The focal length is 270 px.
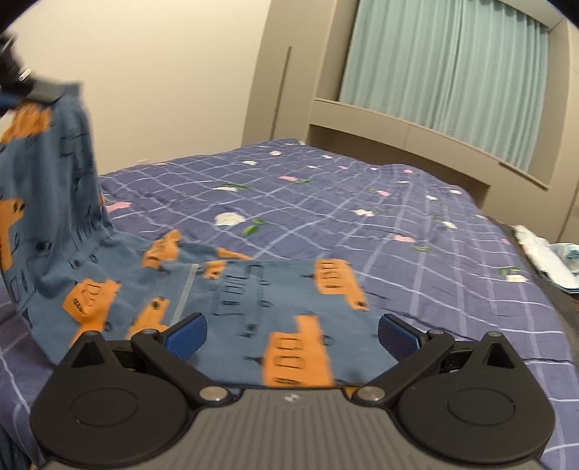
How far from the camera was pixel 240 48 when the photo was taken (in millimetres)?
1514

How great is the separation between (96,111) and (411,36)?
2.32 meters

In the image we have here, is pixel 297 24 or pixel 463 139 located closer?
pixel 297 24

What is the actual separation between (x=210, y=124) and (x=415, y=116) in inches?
63.06

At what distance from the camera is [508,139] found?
5.018 ft

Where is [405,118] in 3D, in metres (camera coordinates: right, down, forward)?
(0.914, -1.082, 1.879)

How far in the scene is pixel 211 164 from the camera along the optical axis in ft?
2.18

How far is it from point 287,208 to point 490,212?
1.69 meters

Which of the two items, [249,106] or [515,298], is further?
[249,106]

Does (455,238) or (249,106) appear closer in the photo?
(455,238)

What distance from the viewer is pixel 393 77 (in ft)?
5.85

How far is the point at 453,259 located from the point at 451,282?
0.11 meters

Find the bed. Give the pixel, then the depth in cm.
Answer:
(325,203), 55.9 cm

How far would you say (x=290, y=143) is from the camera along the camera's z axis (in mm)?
1336

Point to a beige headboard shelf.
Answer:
(416, 141)

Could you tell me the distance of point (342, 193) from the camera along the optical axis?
0.67 metres

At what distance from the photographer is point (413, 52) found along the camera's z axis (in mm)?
1603

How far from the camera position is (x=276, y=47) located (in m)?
1.62

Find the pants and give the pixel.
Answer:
(253, 296)

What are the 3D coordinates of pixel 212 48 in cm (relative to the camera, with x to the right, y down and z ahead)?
(-52.6, -131.0, 132.0)
